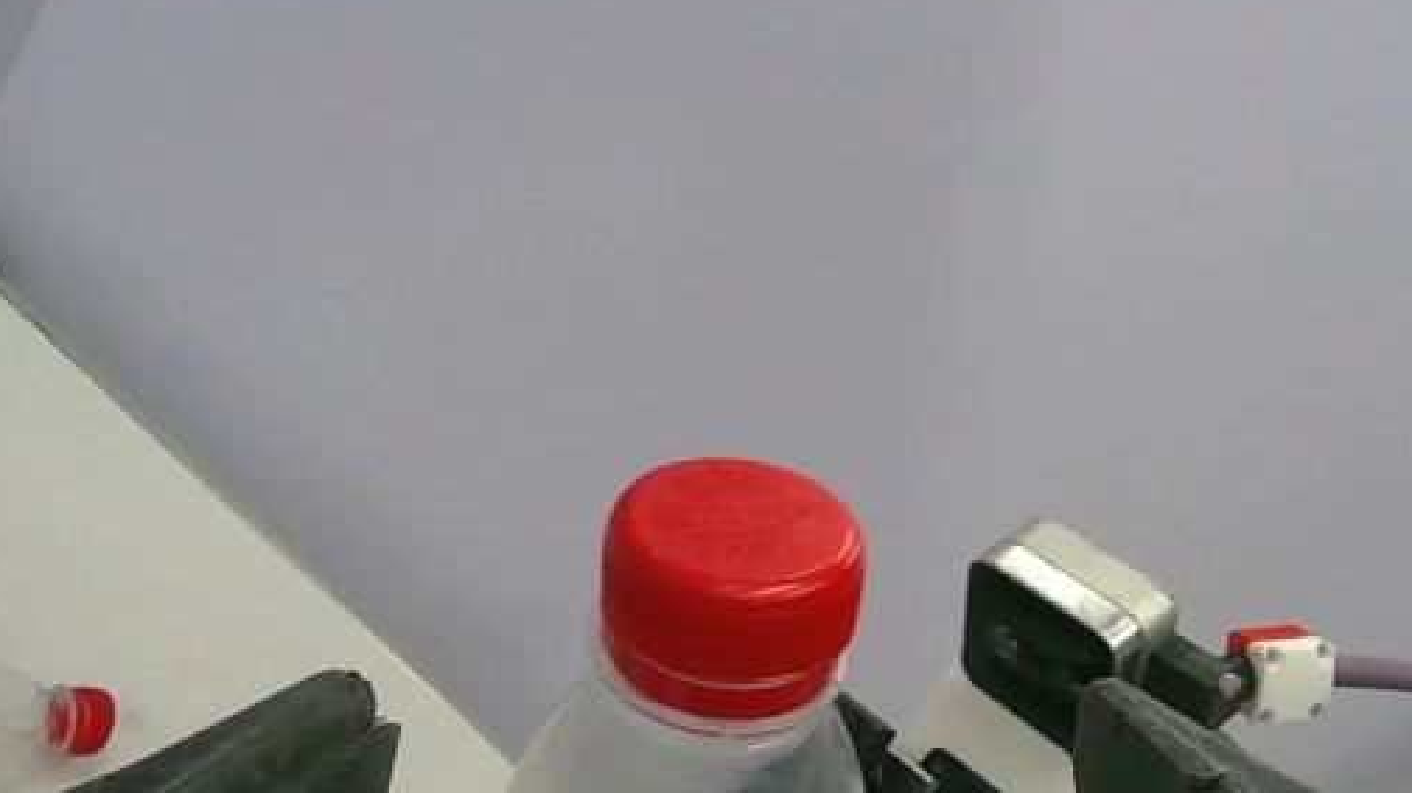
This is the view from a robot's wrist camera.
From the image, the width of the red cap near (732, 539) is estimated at 3.0 centimeters.
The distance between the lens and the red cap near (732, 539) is 14.0 centimeters.
